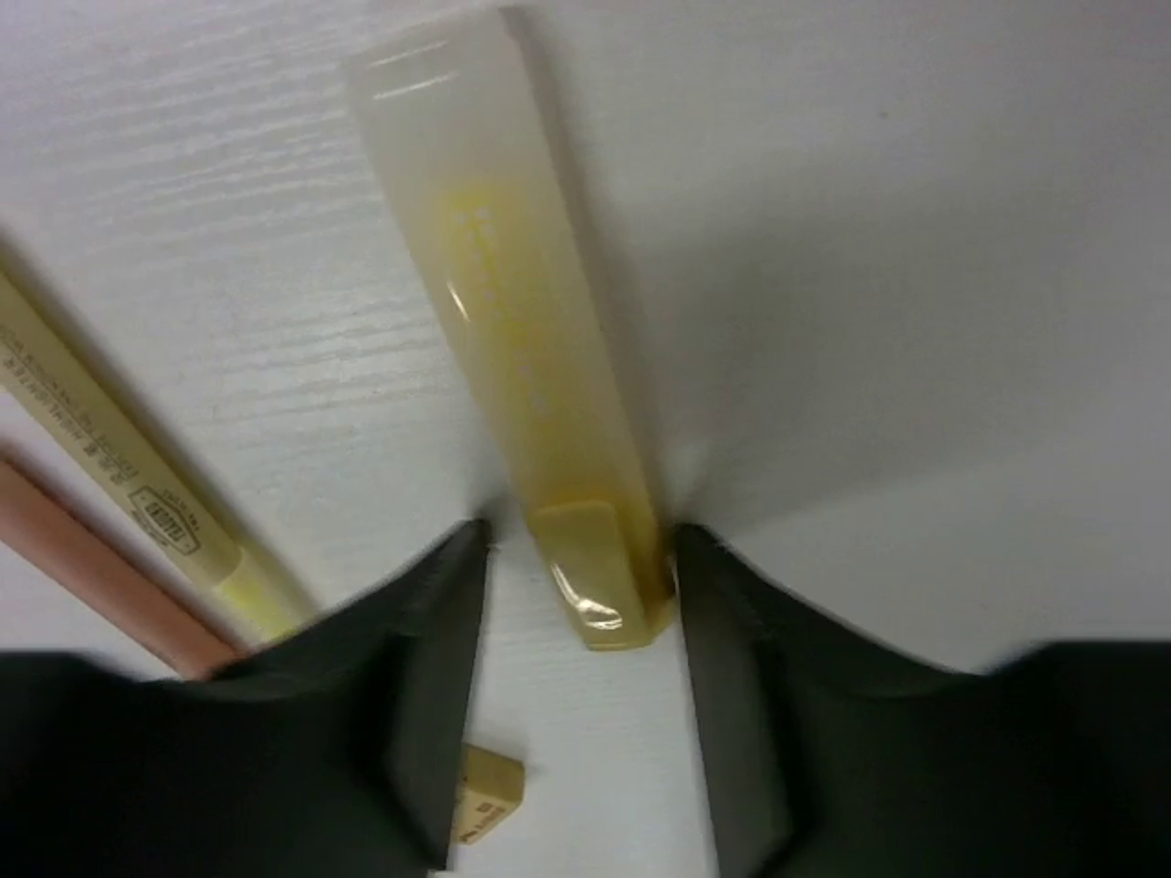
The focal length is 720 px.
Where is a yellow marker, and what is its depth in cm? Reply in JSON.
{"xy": [445, 108], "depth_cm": 9.6}
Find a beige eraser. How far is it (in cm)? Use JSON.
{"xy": [494, 778], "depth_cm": 19.8}
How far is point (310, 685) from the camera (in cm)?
6.4
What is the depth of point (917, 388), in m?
0.12
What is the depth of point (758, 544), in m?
0.14
